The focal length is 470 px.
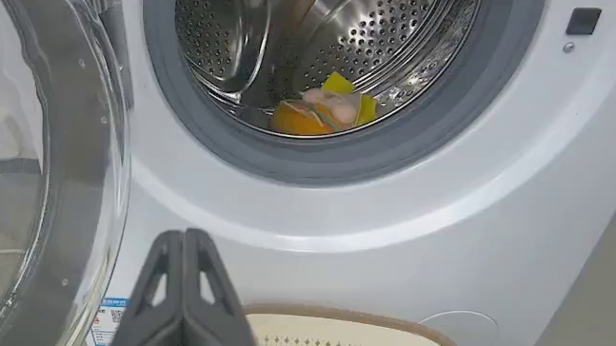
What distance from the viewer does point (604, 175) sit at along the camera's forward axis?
52.7cm

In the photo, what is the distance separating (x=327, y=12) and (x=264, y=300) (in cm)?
48.2

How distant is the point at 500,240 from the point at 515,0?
25.0 cm

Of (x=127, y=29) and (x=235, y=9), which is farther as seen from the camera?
(x=235, y=9)

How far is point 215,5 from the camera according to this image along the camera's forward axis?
77.5cm

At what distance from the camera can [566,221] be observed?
0.555m

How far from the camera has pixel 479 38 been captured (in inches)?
19.31

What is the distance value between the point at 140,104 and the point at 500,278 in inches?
17.79

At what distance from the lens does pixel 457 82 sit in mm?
503

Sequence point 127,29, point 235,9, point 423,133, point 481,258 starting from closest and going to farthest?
point 127,29, point 423,133, point 481,258, point 235,9

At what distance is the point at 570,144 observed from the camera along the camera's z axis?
50.5cm

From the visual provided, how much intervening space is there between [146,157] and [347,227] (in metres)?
0.240

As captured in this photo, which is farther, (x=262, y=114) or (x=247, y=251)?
(x=262, y=114)

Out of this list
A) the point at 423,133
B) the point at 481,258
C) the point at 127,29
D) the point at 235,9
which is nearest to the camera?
the point at 127,29

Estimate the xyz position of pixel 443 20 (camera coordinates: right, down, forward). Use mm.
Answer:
(187, -217, 751)

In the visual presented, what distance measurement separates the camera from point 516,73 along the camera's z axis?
0.487m

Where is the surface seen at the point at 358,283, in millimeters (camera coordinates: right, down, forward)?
(59, 135, 582)

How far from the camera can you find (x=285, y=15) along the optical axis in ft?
2.641

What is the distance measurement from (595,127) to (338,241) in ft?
0.855

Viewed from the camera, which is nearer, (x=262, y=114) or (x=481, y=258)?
(x=481, y=258)

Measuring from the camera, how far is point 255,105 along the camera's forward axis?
2.847ft

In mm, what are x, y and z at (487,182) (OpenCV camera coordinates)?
(181, 12, 539)

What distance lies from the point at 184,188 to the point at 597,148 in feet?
1.326
